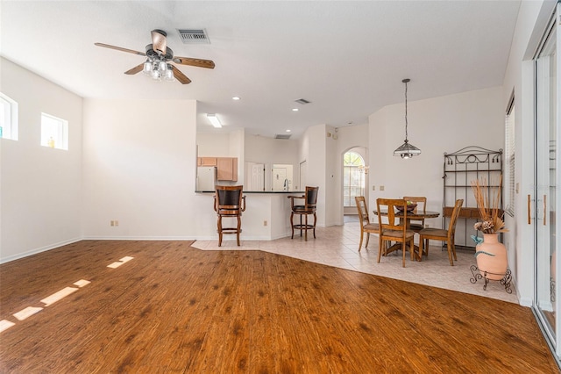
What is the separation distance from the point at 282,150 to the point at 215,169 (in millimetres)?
2926

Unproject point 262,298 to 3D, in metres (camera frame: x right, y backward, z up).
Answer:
(-0.18, -2.53, -1.10)

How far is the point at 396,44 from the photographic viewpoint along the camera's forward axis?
319 centimetres

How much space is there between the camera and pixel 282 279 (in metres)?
3.10

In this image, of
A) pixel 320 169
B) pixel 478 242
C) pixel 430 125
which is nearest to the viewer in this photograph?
pixel 478 242

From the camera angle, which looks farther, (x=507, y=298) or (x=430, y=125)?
(x=430, y=125)

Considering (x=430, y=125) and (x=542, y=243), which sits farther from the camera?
(x=430, y=125)

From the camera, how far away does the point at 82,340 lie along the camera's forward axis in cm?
182

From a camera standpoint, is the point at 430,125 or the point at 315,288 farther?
the point at 430,125

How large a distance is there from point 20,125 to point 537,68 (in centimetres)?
640

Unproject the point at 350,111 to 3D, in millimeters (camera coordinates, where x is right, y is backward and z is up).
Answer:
(1622, -6008, 1765)

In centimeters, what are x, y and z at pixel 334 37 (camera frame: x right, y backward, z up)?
(64, -305, 177)

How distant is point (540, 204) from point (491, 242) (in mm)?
785

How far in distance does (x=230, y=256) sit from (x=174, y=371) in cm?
266

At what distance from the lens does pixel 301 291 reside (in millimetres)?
2717

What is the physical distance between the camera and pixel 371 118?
621 centimetres

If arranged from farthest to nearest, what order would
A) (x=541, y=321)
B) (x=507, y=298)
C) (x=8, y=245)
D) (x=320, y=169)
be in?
1. (x=320, y=169)
2. (x=8, y=245)
3. (x=507, y=298)
4. (x=541, y=321)

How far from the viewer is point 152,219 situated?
5.34 metres

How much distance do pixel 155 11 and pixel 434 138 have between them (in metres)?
5.00

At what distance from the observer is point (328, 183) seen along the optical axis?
7.37m

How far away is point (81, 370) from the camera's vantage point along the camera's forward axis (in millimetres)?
1506

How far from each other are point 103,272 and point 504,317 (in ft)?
14.1

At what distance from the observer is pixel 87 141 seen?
5250 mm
